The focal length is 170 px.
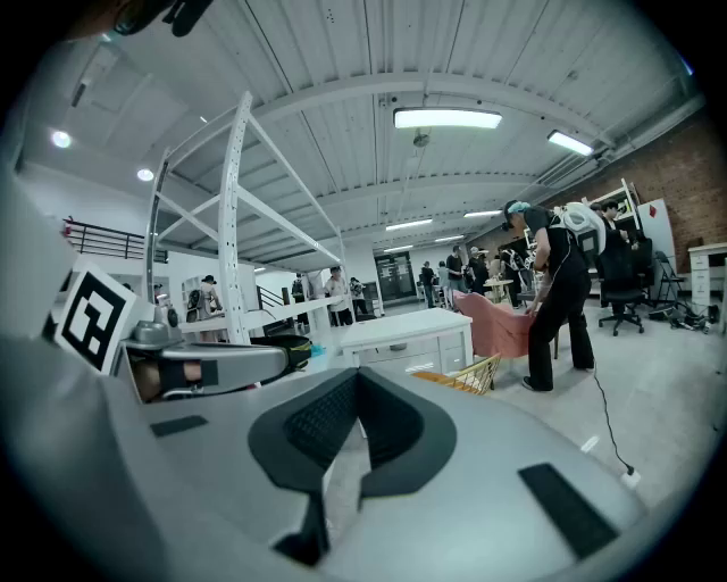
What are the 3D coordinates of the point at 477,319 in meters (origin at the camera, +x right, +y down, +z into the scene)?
(0.957, 0.271, 1.255)

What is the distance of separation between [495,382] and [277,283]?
5687 mm

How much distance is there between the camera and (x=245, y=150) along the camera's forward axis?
0.648 m

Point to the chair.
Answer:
(481, 368)

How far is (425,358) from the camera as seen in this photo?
81.90 inches

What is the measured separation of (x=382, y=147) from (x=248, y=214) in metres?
2.217

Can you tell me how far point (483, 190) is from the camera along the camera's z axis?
3.267 m

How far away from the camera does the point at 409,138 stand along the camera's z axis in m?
1.797

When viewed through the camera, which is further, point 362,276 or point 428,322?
point 362,276

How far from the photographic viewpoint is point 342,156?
2.031 meters

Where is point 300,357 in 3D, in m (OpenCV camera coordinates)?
(-0.347, 0.396, 0.898)

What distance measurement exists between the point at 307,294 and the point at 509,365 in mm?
2597

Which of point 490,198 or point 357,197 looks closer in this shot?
point 357,197

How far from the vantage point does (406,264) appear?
17.803 feet

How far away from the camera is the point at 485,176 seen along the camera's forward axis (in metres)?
2.620

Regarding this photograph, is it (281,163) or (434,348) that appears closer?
(281,163)

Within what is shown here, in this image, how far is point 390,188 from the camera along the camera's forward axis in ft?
9.172

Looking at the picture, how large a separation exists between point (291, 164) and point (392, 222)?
10.573 ft
